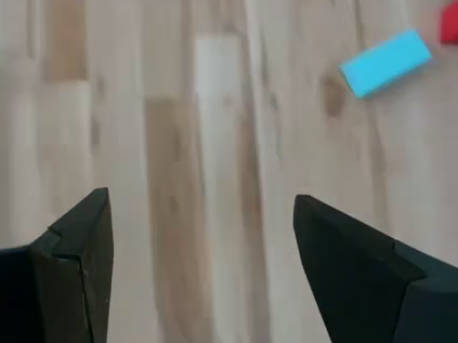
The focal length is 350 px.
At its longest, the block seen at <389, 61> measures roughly 6.3 centimeters.
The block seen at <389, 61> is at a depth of 26.4 centimeters.
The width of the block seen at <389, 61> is 3.0 centimeters.
